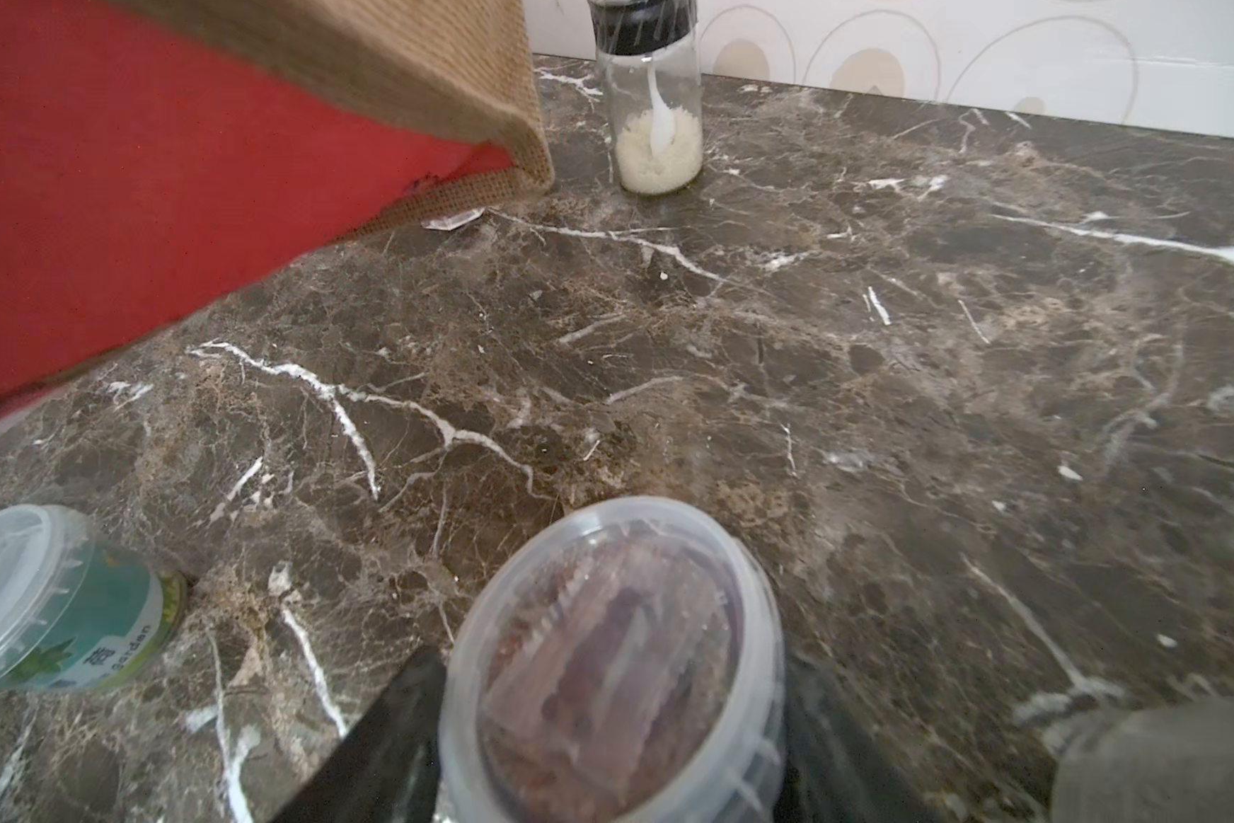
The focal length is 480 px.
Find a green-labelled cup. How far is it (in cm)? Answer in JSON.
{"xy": [76, 613], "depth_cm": 19.1}
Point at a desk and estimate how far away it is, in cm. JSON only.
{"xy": [883, 343], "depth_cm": 23.7}
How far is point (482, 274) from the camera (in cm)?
33.1
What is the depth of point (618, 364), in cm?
26.4
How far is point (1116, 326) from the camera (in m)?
0.218
